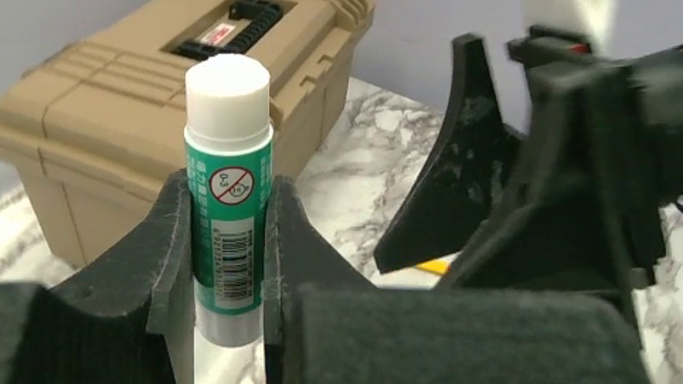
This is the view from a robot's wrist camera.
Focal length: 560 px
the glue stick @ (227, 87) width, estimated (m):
0.016
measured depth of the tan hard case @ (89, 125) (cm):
44.4
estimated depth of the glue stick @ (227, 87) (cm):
11.1
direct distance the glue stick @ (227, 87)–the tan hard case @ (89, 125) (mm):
358
